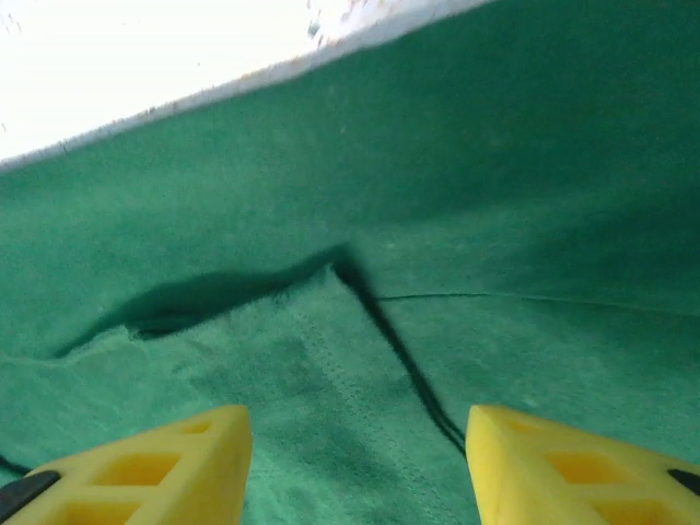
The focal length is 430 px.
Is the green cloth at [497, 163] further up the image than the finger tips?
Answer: Yes
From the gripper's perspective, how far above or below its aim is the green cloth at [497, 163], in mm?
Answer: 47 millimeters up
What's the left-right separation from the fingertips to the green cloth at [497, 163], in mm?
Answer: 36 millimeters right
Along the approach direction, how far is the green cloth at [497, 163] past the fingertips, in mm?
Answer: About 44 millimeters
